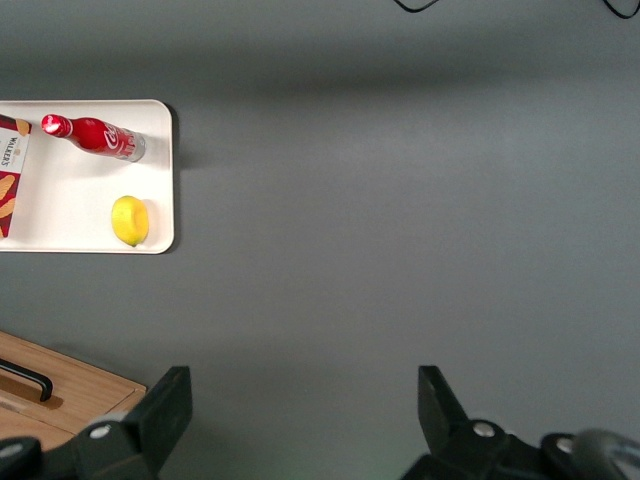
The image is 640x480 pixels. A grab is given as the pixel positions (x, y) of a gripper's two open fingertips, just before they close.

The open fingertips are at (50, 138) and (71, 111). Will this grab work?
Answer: Yes

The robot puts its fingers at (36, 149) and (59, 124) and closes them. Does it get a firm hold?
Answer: No

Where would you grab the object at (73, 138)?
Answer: [[44, 138], [84, 113]]

